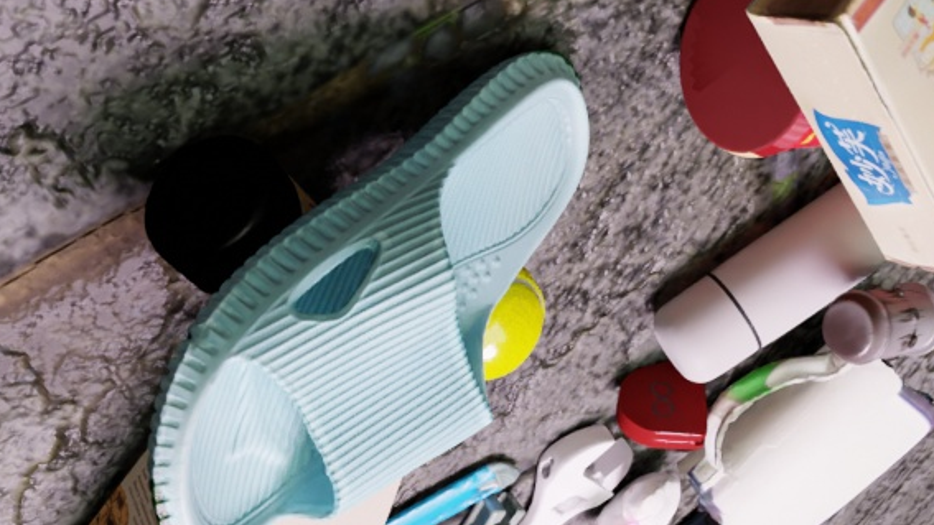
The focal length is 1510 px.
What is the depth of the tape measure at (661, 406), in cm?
88.5
